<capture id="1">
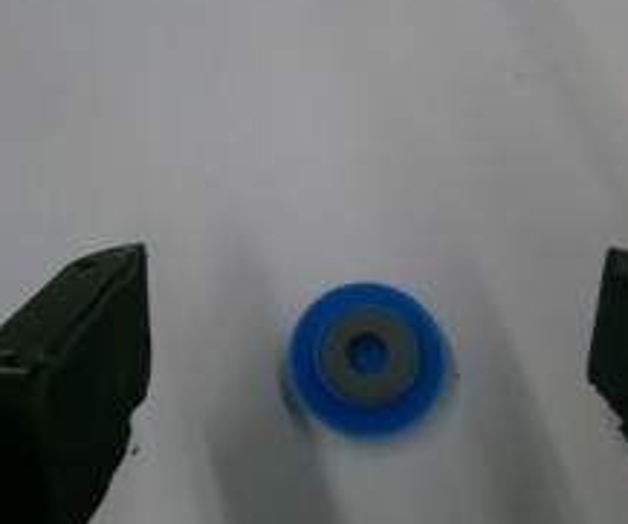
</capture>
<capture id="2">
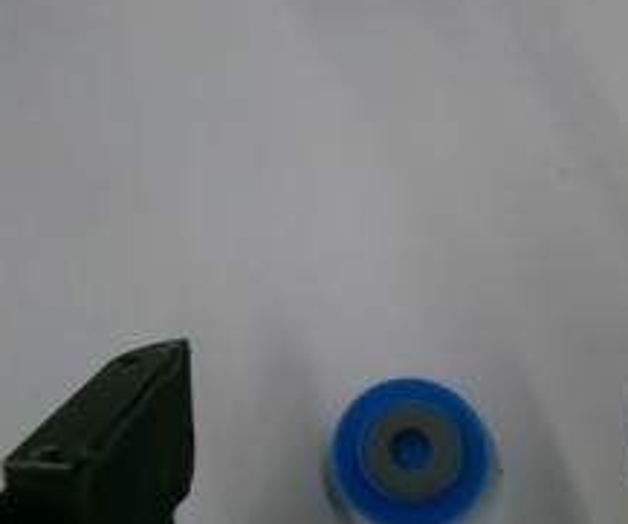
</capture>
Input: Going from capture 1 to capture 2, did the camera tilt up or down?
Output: Up
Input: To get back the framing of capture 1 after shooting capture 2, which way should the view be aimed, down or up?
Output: Down
